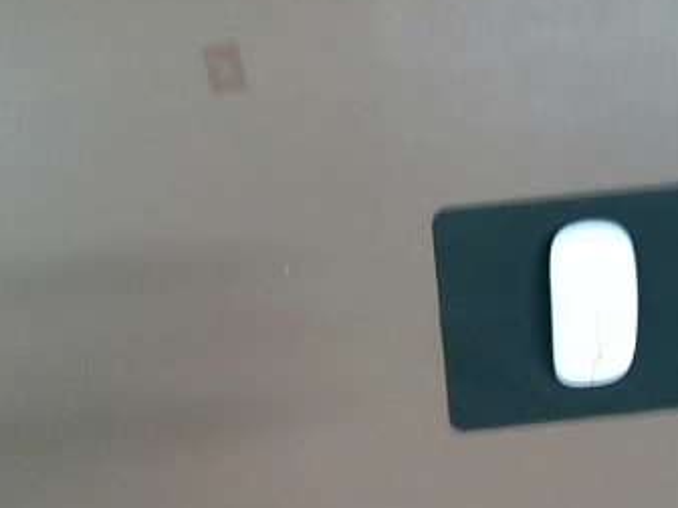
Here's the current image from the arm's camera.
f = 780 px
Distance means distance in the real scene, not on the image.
What is the distance between the spot at pixel [87, 228] and the spot at pixel [483, 67], measured point to point?
About 283 millimeters.
What's the straight distance from the mouse at [592, 303] over to the spot at pixel [170, 81]?
About 315 millimeters.
